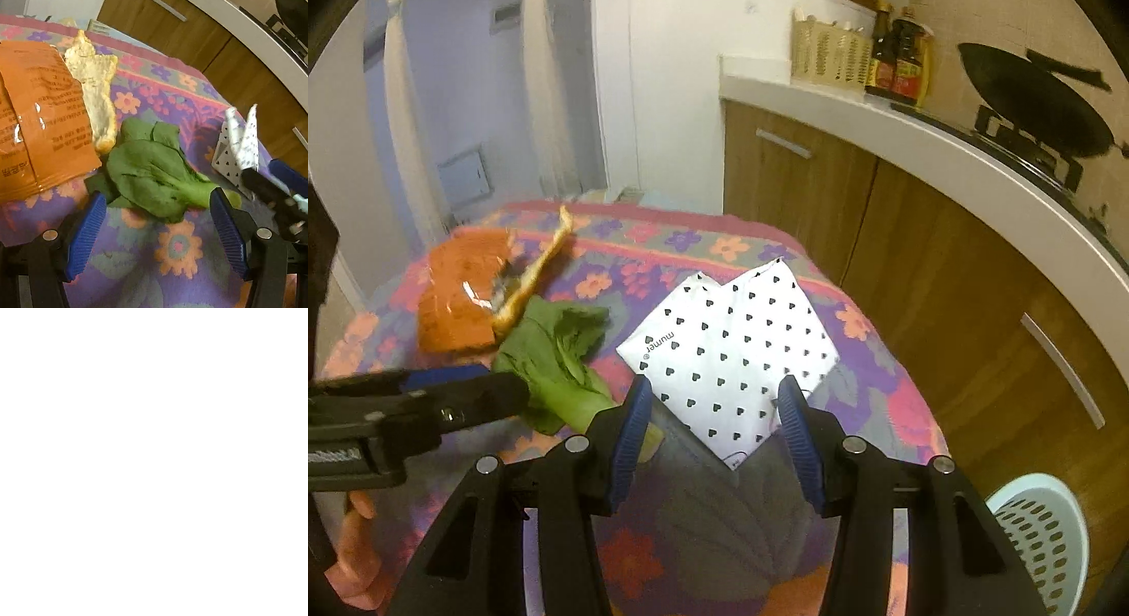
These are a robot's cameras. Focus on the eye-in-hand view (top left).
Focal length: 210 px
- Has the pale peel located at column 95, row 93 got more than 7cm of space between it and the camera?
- yes
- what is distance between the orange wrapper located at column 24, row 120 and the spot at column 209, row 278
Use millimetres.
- roughly 157mm
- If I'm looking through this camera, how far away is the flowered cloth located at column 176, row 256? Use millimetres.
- Estimated at 132mm.
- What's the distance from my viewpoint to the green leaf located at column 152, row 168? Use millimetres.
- About 133mm from the camera.
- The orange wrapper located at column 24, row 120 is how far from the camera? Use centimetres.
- 8.5cm from the camera.
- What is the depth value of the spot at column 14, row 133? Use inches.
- Roughly 3.2in from the viewpoint.
